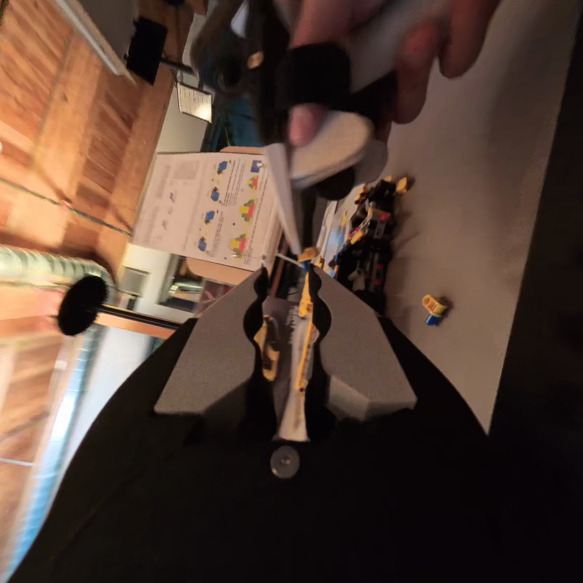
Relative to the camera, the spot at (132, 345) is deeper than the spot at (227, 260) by 3.17 m.
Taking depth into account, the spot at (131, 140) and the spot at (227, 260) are 4.56 m apart.
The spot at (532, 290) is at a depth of 0.09 m.
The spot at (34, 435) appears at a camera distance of 3.56 m.
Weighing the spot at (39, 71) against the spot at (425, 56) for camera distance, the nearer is the spot at (425, 56).
